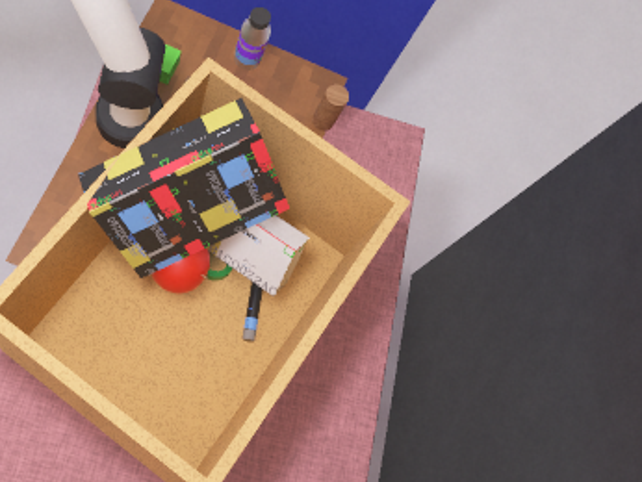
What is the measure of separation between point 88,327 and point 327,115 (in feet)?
1.484

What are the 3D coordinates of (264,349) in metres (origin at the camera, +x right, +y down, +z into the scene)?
(-0.077, 0.145, 1.065)

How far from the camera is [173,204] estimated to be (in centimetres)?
88.5

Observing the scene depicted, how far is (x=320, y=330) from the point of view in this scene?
34.05 inches

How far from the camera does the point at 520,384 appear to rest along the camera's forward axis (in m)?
1.221

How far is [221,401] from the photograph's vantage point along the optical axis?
3.379 feet

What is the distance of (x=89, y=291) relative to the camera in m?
1.028

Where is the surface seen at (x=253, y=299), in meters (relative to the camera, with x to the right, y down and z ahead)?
(-0.092, 0.079, 1.064)

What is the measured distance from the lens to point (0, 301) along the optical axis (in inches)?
31.00

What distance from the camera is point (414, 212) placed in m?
1.952

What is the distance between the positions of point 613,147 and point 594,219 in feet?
0.344

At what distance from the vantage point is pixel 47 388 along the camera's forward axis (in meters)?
0.982

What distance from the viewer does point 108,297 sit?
1032 mm

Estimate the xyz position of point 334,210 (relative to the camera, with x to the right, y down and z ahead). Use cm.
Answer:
(1.7, -4.1, 103.8)

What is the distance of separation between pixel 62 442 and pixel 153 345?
161 millimetres
